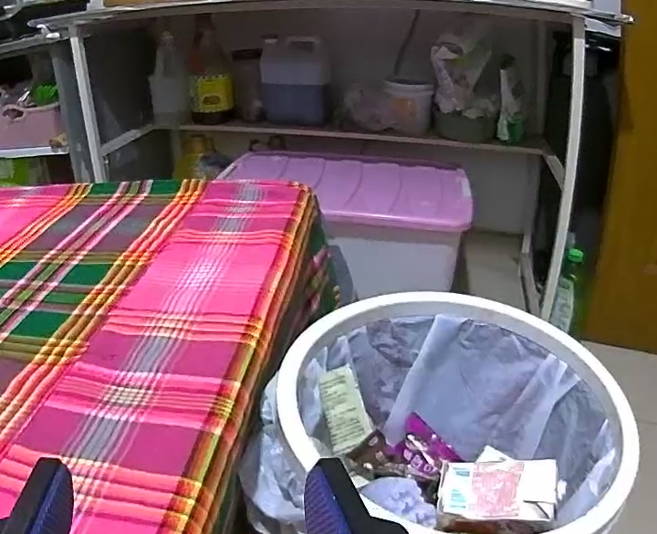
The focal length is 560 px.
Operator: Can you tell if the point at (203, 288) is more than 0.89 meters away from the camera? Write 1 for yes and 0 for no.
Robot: 0
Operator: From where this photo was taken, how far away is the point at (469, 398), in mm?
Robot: 450
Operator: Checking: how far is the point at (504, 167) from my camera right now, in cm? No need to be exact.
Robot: 145
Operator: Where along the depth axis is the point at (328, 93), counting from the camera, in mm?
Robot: 1339
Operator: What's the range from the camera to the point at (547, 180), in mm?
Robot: 1310
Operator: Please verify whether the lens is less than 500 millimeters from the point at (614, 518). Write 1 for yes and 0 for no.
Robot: 1
